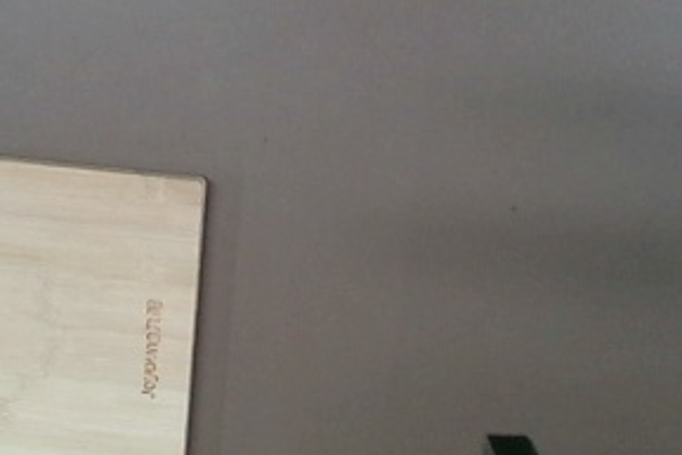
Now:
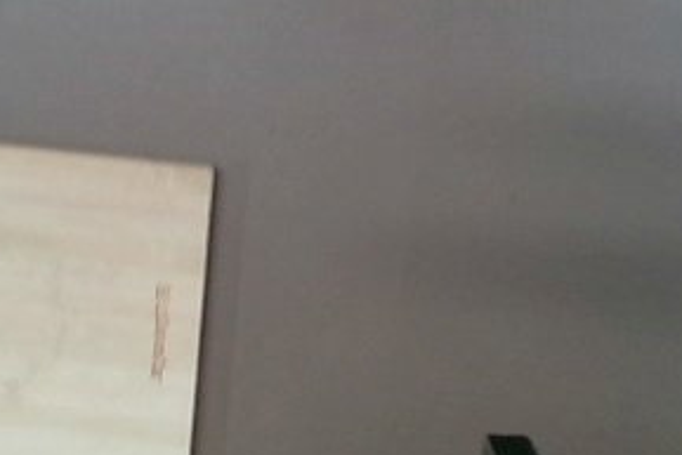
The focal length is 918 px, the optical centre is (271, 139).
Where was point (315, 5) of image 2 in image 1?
[309, 12]
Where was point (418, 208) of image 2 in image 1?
[417, 220]
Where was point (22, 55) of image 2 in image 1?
[7, 65]
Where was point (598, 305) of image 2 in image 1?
[601, 319]
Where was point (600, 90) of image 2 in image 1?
[604, 99]
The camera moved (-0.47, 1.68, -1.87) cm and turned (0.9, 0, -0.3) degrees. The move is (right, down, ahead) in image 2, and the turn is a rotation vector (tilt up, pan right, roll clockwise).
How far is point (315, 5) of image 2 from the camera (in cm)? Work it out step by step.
Match in image 1: (309, 12)
Lens distortion: small
Corrected for the turn = (309, 12) rotated by (-0.9, 0, 0.3) degrees = (310, 27)
Shift in y = 27 - 5 = 22 px
Pixels from centre = 27 - 139 = -112 px
Depth = (focal length × move down - pixels from centre × move ahead) / shift = (918 × 1.68 - (-112) × (-1.87)) / 22 = (1542.24 - 209.44) / 22 = 1332.8 / 22 = 60.6 cm
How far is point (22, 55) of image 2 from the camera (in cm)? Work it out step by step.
Match in image 1: (7, 65)
Lens distortion: small
Corrected for the turn = (7, 65) rotated by (-0.9, 0, 0.3) degrees = (8, 78)
Shift in y = 78 - 55 = 23 px
Pixels from centre = 78 - 139 = -61 px
Depth = (focal length × move down - pixels from centre × move ahead) / shift = (918 × 1.68 - (-61) × (-1.87)) / 23 = (1542.24 - 114.07) / 23 = 1428.17 / 23 = 62.1 cm
